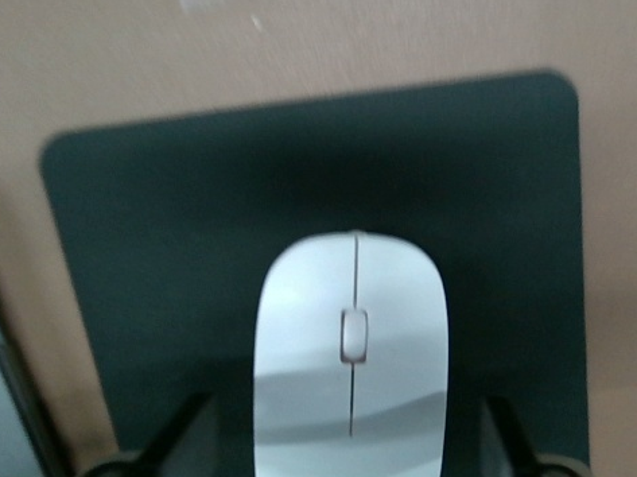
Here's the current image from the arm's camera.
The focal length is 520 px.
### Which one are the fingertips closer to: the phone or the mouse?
The mouse

